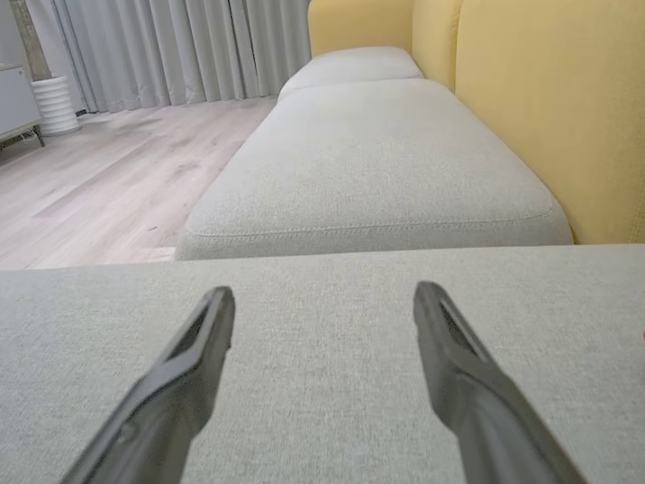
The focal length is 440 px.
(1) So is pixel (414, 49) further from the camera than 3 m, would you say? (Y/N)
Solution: N
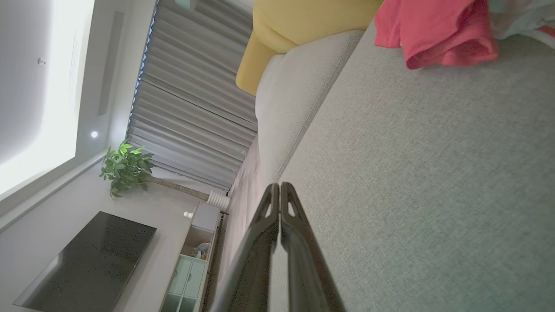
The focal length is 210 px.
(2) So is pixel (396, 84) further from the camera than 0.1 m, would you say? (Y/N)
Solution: Y
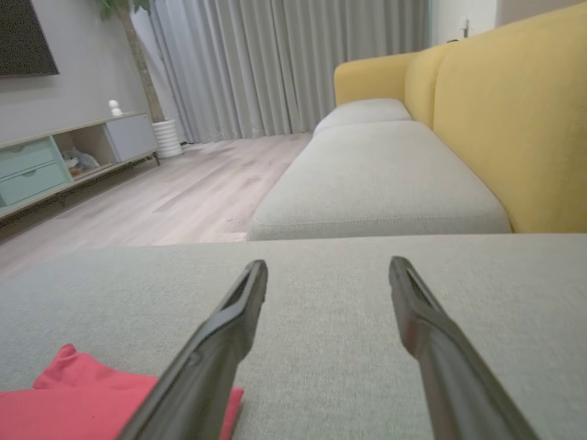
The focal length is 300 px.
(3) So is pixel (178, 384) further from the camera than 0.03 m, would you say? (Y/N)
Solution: Y
